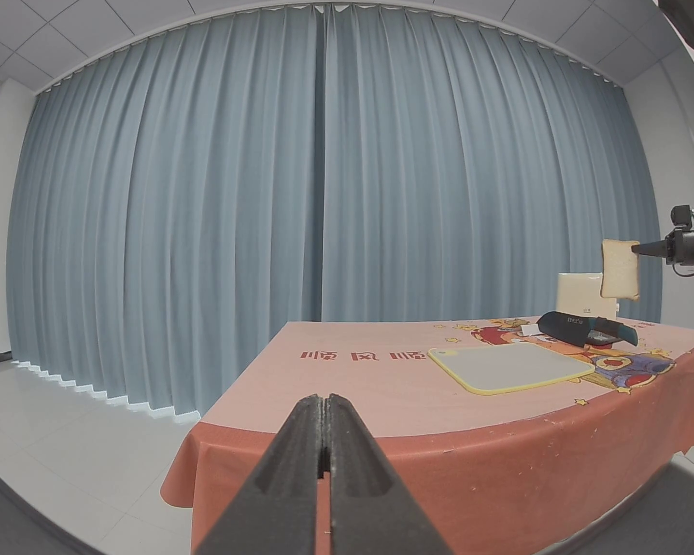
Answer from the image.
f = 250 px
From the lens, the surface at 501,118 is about 1.33 metres away.
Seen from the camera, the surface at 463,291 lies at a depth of 1.31 metres.
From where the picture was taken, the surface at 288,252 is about 1.24 metres away.
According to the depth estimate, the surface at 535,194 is 1.34 metres from the camera.
